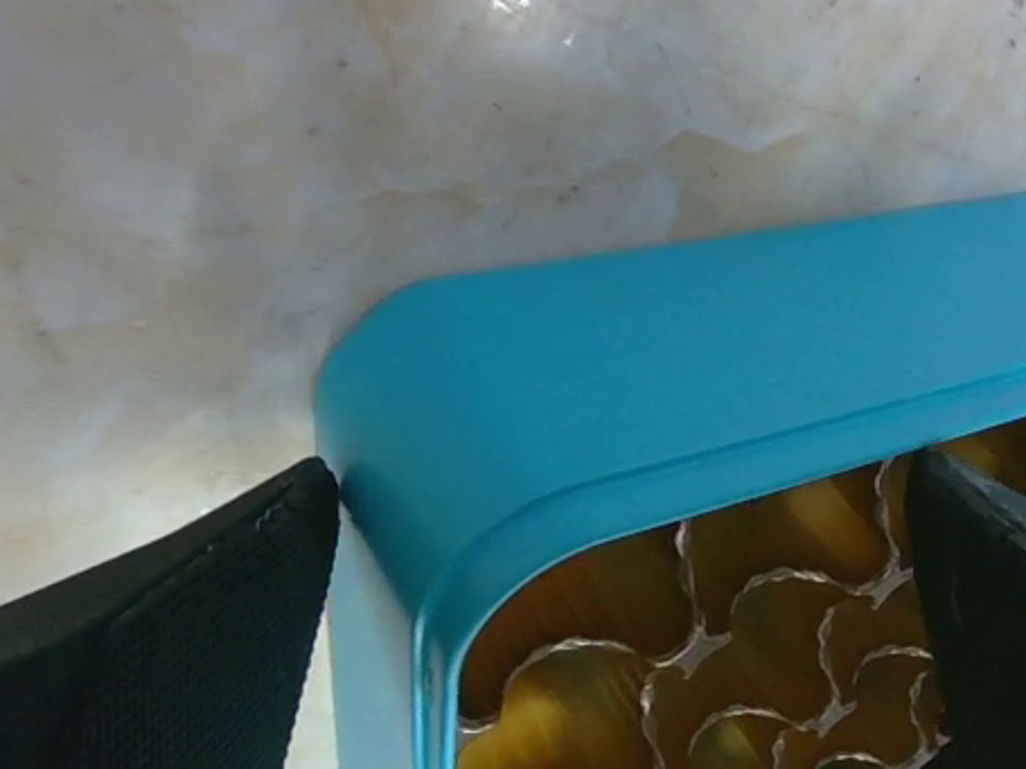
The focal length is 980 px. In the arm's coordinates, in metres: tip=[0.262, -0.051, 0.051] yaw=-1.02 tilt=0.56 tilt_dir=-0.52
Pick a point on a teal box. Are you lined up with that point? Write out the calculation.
Teal box: at (576, 402)
Spot straight below the gripper: (522, 353)
Error right in the picture: about -0.007 m, ignoring height (the point only appears right of the landing spot because of the viewpoint)
Error up in the picture: about 0.017 m, ignoring height (the point only appears below the landing spot because of the viewpoint)
Picture right, in the arm's axes = (cos(yaw), sin(yaw)) = (cos(-1.02), sin(-1.02)) = (0.523, -0.852)
Picture up, in the arm's axes = (-sin(yaw), cos(yaw)) = (0.852, 0.523)
Move = error right * picture right + error up * picture up = -0.007 * (0.523, -0.852) + 0.017 * (0.852, 0.523) = (0.011, 0.015) m
Goal = tip + move = (0.262, -0.051) + (0.011, 0.015) = (0.273, -0.036) m
Distance to move = sqrt(0.011^2 + 0.015^2) = 0.019 m
Lined up (within 0.02 m)? 0.019 < 0.02, so yes
